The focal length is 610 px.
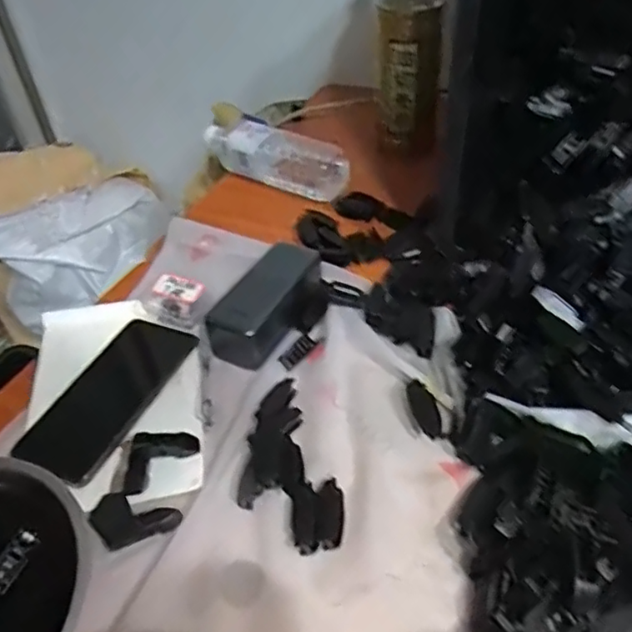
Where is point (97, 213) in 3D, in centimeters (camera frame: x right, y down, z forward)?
(-40.4, -18.9, 112.3)

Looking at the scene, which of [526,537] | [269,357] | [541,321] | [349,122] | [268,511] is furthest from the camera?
[349,122]

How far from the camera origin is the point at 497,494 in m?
0.42

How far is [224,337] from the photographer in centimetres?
55.6

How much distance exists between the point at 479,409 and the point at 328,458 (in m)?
0.12

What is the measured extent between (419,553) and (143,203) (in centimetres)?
95.5

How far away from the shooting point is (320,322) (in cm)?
57.2

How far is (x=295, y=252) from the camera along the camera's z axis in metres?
0.57

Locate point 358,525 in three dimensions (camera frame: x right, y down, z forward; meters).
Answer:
(0.031, 0.149, 0.431)

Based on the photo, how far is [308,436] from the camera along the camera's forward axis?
1.584ft

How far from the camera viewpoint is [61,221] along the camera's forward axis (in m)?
1.08

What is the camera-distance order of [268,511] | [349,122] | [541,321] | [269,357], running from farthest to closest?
[349,122]
[269,357]
[541,321]
[268,511]

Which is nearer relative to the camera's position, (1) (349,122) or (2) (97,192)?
(1) (349,122)

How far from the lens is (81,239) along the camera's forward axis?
1123 millimetres

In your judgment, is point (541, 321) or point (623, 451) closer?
point (623, 451)

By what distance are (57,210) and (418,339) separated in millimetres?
787

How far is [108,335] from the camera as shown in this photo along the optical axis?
22.23 inches

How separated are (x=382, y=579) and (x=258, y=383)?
192mm

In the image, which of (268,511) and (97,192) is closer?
(268,511)

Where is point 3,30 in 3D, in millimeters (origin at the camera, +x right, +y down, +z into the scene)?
(-592, -541, 1148)

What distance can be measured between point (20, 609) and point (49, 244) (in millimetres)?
845

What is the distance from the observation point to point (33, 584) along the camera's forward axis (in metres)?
0.38

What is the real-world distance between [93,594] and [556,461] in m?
0.33
